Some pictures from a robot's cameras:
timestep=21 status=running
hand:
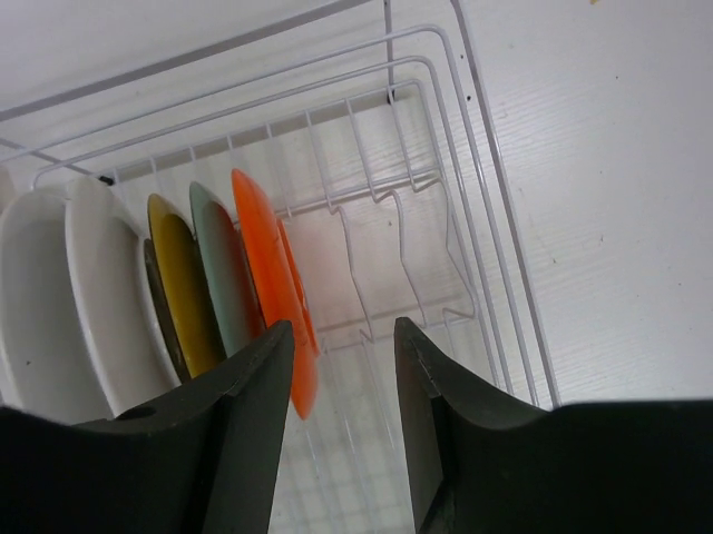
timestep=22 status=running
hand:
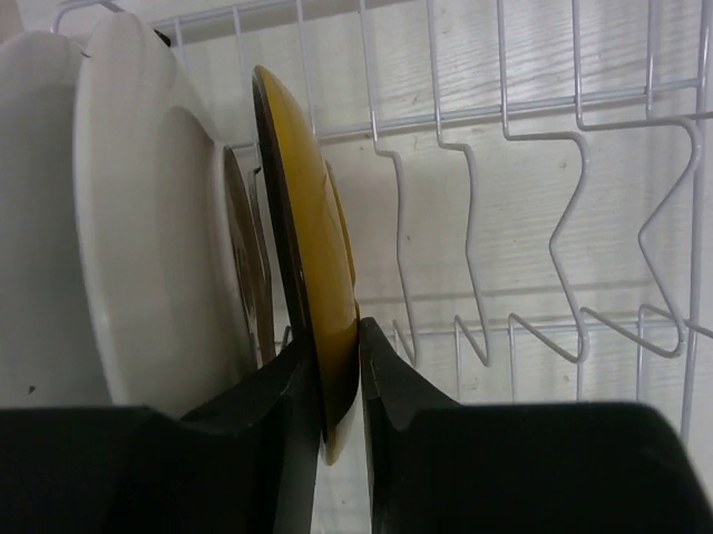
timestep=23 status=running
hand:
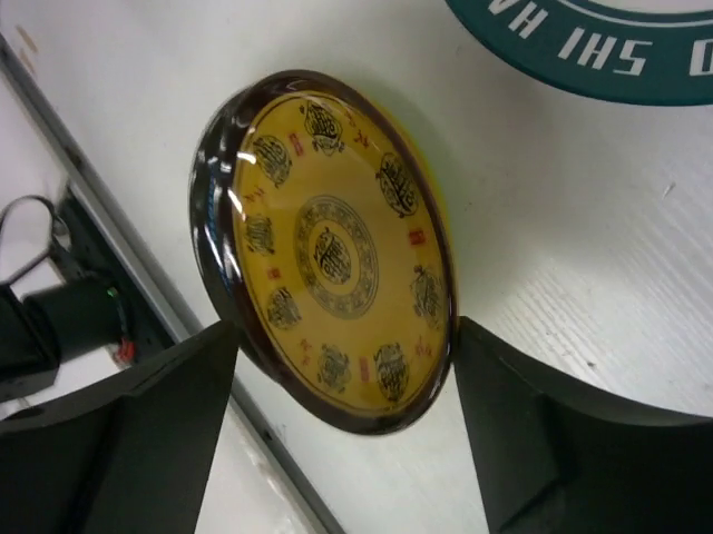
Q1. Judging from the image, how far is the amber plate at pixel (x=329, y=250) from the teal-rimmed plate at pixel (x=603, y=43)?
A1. About 10.5 centimeters.

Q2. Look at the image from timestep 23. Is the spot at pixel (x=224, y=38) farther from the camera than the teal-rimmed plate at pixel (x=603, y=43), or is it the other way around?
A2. The spot at pixel (x=224, y=38) is further.

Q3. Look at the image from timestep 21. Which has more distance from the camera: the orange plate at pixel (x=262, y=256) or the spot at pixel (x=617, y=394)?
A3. The spot at pixel (x=617, y=394) is the farther one.

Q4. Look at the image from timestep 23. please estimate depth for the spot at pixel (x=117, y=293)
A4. Somewhere near 36.4 centimeters.

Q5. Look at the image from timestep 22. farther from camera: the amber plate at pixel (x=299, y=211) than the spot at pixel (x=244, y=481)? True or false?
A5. true

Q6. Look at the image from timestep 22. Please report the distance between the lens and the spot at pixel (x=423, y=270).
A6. The depth is 24.4 centimeters.

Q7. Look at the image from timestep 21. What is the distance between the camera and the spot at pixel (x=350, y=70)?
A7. The spot at pixel (x=350, y=70) sits about 32.2 centimeters away.

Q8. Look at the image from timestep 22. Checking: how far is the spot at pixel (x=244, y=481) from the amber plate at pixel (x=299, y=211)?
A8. It comes to 7.1 centimeters.

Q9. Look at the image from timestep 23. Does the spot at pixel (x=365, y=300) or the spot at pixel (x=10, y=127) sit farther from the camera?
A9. I think the spot at pixel (x=10, y=127).

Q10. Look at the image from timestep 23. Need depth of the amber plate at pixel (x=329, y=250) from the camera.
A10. 14.1 centimeters or so.

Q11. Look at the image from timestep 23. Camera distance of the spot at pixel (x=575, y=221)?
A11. I'd estimate 16.2 centimeters.

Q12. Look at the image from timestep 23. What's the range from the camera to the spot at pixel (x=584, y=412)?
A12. 6.9 centimeters, roughly.

